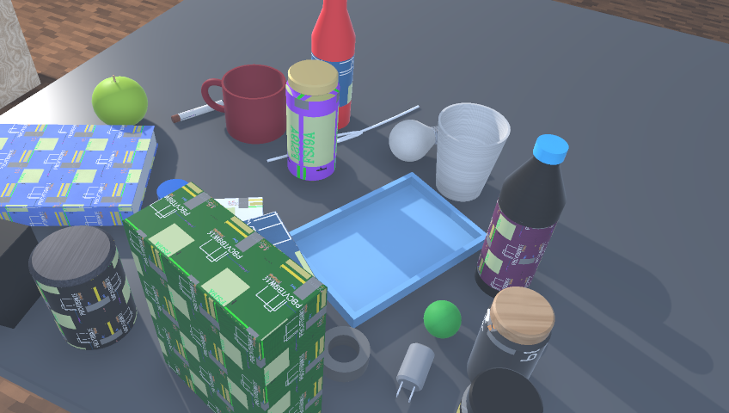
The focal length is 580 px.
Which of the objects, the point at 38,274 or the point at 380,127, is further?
the point at 380,127

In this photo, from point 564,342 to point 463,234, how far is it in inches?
6.94

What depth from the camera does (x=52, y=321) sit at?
606mm

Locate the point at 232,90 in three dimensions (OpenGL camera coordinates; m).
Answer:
(-0.192, 0.168, -0.851)

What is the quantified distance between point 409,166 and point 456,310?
0.274 m

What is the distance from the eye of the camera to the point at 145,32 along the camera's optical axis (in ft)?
3.401

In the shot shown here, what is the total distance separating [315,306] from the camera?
411 millimetres

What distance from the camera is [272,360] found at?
40.3 centimetres

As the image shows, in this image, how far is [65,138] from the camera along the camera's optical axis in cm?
76.5

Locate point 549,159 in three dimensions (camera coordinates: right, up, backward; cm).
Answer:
(17.3, 4.4, -54.6)

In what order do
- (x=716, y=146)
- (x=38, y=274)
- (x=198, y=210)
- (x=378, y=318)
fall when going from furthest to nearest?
(x=716, y=146) → (x=378, y=318) → (x=38, y=274) → (x=198, y=210)

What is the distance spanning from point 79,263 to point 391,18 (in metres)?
0.810

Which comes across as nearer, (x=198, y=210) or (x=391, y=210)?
(x=198, y=210)

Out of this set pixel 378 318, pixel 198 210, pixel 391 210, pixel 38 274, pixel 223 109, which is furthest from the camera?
pixel 223 109

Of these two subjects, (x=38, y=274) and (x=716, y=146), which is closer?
(x=38, y=274)

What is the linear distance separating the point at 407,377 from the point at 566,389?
167 millimetres

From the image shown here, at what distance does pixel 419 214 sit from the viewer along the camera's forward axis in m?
0.755

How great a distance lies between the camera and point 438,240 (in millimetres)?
725

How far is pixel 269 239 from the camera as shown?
1.973 feet

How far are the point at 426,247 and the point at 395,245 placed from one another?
0.128ft

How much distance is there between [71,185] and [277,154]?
264 millimetres

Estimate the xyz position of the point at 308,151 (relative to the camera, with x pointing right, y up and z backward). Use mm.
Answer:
(-72, 70, -747)

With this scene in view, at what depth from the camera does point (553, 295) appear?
680 millimetres
